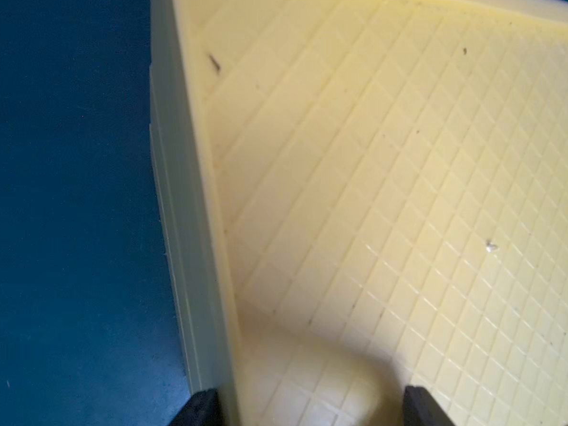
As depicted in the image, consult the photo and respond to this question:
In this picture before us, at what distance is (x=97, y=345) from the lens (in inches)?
10.38

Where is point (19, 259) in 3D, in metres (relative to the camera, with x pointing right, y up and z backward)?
(-0.183, -0.029, -0.248)

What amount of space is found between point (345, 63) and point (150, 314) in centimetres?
25.3

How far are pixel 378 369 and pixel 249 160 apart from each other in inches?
2.59

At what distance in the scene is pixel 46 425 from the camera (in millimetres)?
254

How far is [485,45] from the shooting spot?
0.352ft

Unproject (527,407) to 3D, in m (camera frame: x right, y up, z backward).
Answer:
(0.091, -0.068, -0.114)

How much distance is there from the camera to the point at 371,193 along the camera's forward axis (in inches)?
3.56

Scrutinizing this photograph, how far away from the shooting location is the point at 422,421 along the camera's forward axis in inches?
2.93

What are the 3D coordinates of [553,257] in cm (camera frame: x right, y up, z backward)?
(11.0, -1.7, -12.0)

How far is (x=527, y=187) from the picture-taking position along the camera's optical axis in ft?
0.377

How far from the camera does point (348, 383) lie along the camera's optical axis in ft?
0.291

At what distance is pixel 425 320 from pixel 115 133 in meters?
0.261

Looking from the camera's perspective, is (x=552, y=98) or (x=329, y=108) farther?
(x=552, y=98)

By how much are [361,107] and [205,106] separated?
4.3 cm

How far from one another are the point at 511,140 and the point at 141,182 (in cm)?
25.7

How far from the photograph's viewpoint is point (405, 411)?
88 millimetres

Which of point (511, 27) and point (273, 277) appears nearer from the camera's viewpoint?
point (273, 277)

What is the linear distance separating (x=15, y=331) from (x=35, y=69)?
17.5cm

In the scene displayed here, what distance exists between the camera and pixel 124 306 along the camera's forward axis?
0.884ft
